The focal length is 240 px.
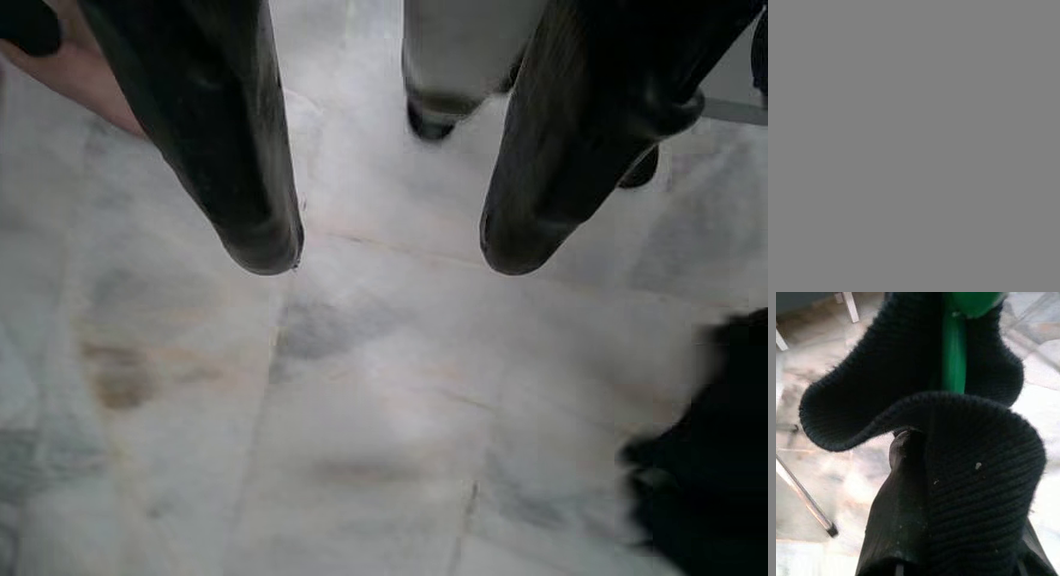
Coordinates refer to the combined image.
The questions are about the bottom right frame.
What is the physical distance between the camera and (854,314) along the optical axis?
1250 millimetres

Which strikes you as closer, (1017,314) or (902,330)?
(902,330)

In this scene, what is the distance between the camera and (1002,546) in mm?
60

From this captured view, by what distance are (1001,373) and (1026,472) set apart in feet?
0.093

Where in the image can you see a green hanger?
(954, 357)

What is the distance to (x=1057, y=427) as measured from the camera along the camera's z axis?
855 millimetres

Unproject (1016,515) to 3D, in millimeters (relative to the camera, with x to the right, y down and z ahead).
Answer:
(25, 21, 60)

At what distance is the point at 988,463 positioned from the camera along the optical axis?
62mm

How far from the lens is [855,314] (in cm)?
125.7

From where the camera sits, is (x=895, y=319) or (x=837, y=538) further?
(x=837, y=538)

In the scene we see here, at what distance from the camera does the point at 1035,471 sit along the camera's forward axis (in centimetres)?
6.0

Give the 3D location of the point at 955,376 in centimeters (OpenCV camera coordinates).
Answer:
(1.0, -1.5, 6.2)

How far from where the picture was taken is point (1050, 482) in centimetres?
75.8

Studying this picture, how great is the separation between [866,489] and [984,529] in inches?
29.84

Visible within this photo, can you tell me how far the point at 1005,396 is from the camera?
73mm

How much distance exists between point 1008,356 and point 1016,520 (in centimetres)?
4.3

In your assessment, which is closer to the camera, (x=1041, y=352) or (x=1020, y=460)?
(x=1020, y=460)
